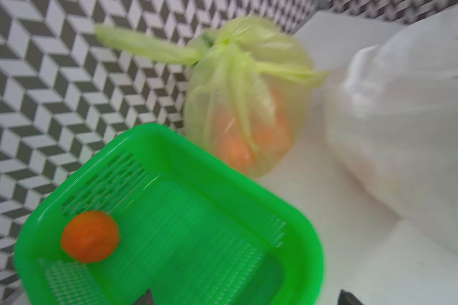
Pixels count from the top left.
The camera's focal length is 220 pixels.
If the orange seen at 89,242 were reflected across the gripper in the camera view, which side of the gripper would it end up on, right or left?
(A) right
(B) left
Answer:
A
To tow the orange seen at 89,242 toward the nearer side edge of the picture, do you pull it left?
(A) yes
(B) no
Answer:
A
